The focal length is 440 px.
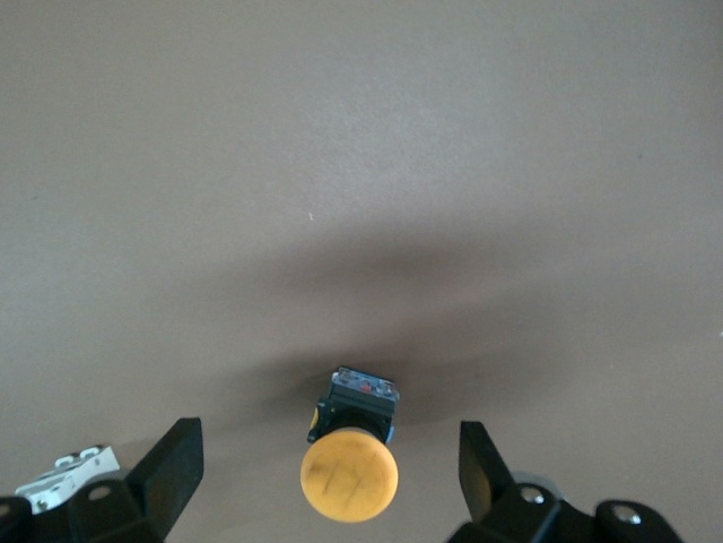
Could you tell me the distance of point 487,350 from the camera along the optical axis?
239 millimetres

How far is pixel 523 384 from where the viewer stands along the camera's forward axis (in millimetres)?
241

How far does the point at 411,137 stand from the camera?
0.224 m

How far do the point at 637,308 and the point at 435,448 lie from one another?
5.29 inches

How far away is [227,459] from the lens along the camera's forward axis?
25.7 cm

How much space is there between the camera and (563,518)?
0.100 metres

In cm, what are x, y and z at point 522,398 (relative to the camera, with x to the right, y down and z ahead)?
(8.8, 7.0, 24.2)

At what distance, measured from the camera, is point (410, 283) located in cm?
23.6

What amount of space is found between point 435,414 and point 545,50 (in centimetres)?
19.9

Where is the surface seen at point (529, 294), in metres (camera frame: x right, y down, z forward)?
(0.088, 0.011, 0.234)

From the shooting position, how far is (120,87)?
228 millimetres

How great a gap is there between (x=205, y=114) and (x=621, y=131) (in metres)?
0.214

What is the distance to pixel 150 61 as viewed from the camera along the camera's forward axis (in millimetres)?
225

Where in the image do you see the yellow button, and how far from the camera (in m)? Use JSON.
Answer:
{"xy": [348, 476], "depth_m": 0.169}

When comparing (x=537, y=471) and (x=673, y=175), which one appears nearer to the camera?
(x=673, y=175)

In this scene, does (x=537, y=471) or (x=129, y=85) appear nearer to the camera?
(x=129, y=85)

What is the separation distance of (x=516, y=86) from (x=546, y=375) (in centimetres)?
15.3
